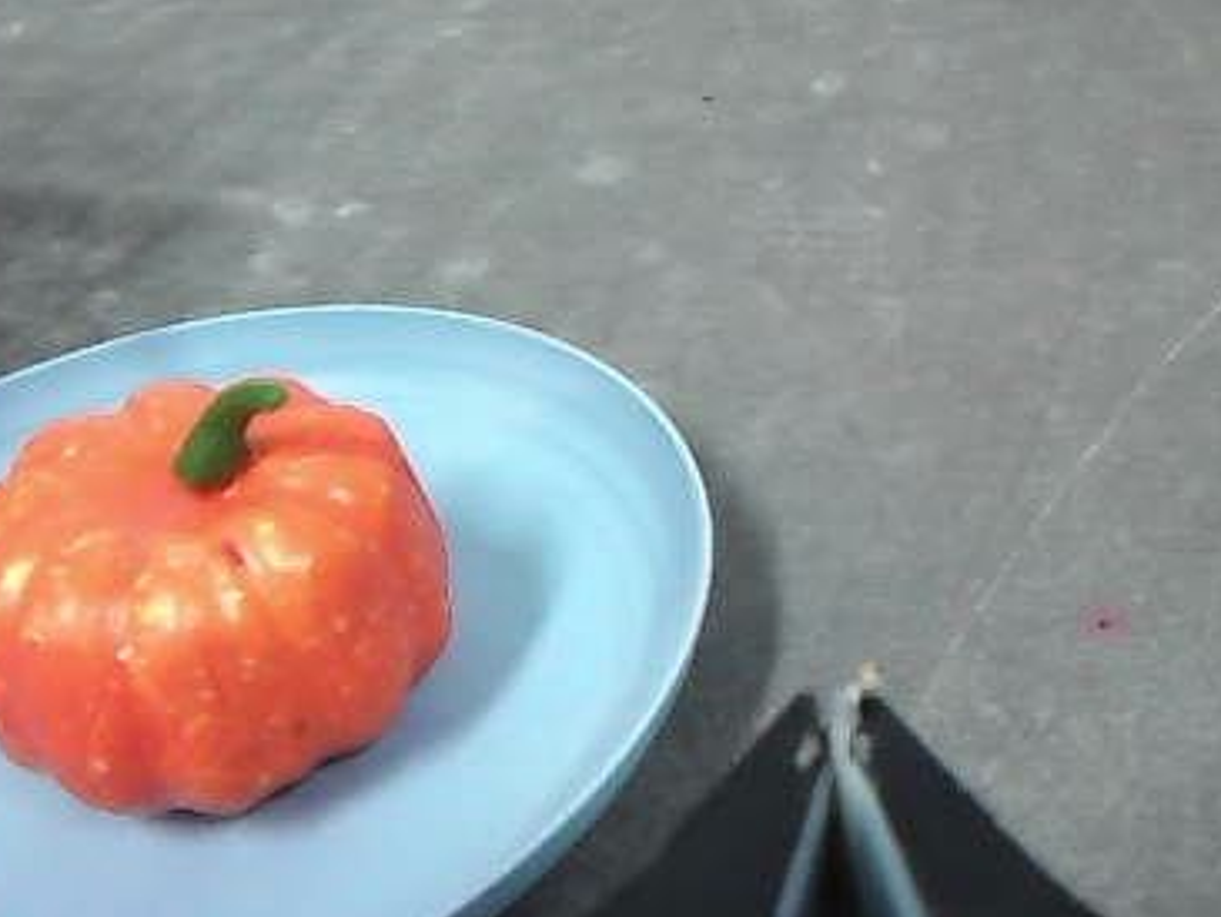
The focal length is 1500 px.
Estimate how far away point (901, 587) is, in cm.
30.9
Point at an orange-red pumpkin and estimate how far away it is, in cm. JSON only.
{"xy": [202, 597], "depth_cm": 23.7}
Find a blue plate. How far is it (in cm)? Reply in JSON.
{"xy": [580, 513], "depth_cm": 32.4}
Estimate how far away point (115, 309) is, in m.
0.42
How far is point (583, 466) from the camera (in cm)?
33.0
